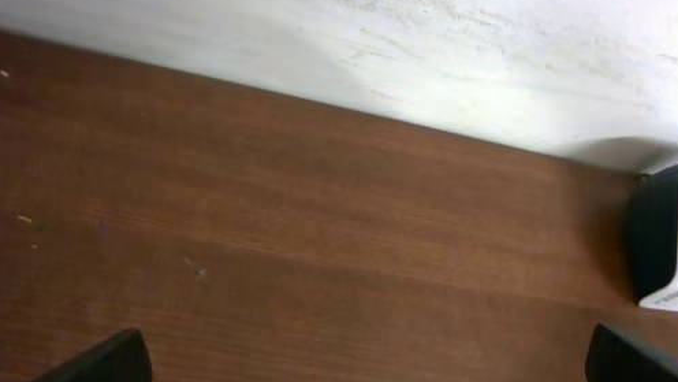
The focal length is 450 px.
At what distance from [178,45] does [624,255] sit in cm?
45.0

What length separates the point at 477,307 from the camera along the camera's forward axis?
36.0cm

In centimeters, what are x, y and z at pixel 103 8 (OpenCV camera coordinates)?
(-18.5, -14.3, 36.2)

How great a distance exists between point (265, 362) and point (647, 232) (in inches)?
13.67

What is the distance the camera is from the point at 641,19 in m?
0.288

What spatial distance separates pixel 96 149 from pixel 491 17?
0.316m

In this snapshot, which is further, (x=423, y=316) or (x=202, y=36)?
(x=202, y=36)

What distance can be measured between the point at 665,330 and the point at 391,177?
0.287 meters

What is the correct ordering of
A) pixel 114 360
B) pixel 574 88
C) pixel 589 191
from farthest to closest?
pixel 589 191 > pixel 574 88 > pixel 114 360

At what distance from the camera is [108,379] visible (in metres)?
0.084

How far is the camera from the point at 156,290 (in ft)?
1.066

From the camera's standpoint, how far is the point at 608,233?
41.4 cm

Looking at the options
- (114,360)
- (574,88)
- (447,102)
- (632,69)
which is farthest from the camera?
(447,102)

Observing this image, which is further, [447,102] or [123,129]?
[447,102]

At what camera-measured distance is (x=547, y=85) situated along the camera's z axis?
0.358 meters

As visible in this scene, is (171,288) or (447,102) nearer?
(171,288)

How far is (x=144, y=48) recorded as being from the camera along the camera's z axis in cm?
39.4

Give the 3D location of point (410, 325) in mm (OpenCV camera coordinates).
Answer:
(57, 105, 345)

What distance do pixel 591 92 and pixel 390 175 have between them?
18.4cm

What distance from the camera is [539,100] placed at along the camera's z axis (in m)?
0.377

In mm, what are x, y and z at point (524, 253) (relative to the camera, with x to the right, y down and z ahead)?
(167, 57, 388)

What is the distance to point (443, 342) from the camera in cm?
34.3

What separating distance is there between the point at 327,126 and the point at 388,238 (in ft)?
0.385
